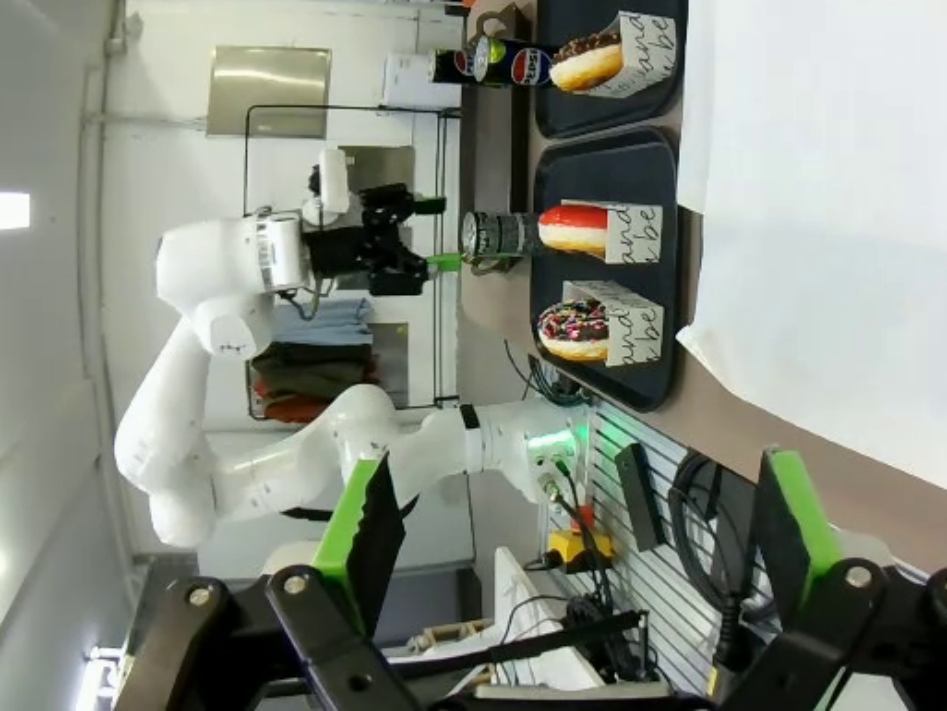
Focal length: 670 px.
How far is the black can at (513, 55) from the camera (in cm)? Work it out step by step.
Real size ≈ 5.1 cm
Endpoints: (510, 84), (516, 40)
Size in pixels = √((516 - 510)² + (84 - 40)²) = 44 px
Depth = focal length × real size / size in pixels = 670 × 5.1 / 44 = 77.7 cm
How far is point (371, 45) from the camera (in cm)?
402.7
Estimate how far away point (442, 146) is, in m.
4.292
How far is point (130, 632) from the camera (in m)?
3.417
